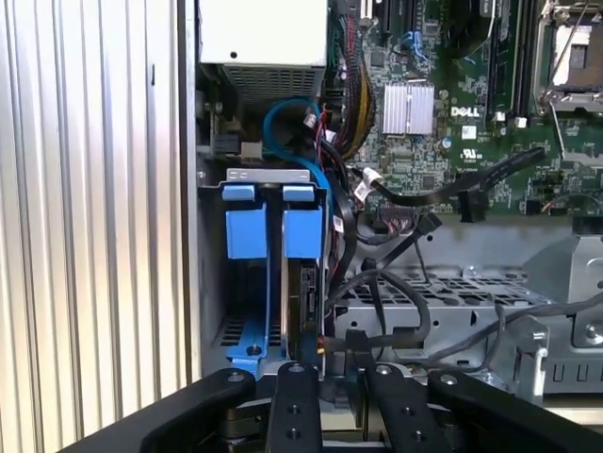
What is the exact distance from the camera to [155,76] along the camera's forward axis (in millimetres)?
336

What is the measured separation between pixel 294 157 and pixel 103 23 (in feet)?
0.756

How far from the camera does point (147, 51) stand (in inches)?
13.13

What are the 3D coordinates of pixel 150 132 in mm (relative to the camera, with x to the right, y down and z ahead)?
(-140, -90, 341)

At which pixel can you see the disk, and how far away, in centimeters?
(308, 300), 21.4 centimeters

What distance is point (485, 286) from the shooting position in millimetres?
329

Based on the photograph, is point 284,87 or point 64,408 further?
point 64,408

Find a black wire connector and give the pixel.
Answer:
(335, 344)

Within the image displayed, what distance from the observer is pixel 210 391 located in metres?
0.101

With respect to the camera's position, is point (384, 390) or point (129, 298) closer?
point (384, 390)

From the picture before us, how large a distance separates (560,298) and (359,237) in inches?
6.39

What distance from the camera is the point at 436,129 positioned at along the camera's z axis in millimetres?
332

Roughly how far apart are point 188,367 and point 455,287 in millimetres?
232

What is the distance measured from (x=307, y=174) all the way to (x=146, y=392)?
0.303 m

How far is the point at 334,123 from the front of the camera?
296 mm

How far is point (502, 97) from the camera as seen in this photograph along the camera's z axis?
31.2cm

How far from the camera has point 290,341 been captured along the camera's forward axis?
21.6 cm

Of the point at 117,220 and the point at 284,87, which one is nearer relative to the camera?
the point at 284,87

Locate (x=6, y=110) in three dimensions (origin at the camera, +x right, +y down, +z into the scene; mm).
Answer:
(-267, -108, 332)
